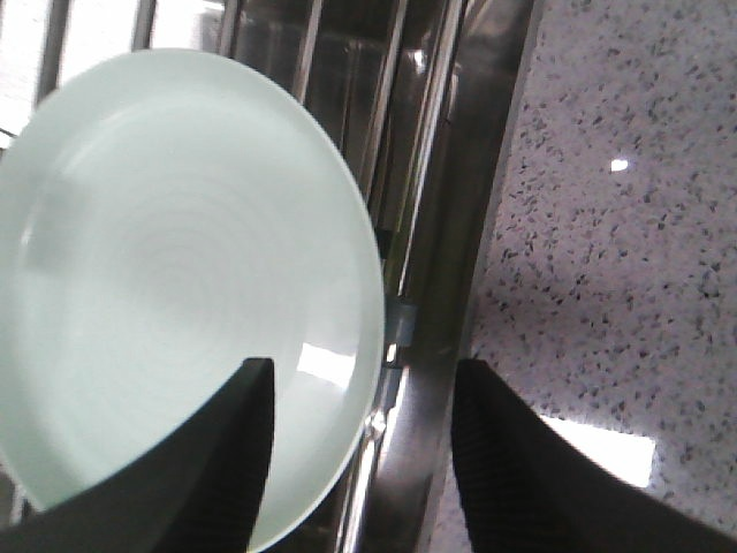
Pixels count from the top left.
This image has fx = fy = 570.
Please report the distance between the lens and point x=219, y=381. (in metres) About 0.218 metres.
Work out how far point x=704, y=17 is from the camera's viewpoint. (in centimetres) About 18.3 centimetres from the camera.
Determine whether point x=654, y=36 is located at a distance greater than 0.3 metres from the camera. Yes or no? No
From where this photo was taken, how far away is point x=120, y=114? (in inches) Estimated at 8.5 inches.
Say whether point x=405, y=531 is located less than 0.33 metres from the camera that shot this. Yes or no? Yes
